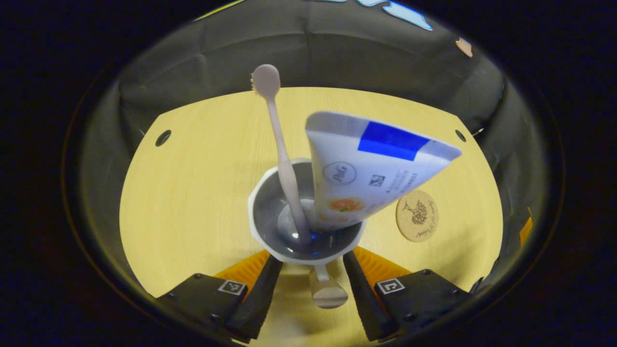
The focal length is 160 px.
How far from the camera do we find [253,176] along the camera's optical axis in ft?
0.766

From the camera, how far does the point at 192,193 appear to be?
0.215m

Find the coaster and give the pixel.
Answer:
(417, 215)

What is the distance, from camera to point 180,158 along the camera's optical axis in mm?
250

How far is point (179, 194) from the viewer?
212 millimetres

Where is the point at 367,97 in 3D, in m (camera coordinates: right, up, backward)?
(0.157, 0.241, -0.343)

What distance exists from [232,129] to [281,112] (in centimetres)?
11.5

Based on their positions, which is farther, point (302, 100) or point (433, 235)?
point (302, 100)

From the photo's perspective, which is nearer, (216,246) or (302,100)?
(216,246)

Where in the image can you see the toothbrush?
(285,159)

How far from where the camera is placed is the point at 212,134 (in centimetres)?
27.9

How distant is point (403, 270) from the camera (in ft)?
0.241

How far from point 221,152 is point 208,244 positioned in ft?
0.612

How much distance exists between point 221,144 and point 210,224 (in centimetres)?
17.3

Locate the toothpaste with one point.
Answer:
(371, 173)

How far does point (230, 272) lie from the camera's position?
0.263ft

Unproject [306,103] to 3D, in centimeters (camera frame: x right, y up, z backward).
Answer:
(-0.7, 19.1, -32.1)

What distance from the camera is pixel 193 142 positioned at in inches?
10.65

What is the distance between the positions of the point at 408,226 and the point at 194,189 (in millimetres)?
366

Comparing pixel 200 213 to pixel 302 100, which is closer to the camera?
pixel 200 213

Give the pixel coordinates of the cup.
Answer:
(270, 212)
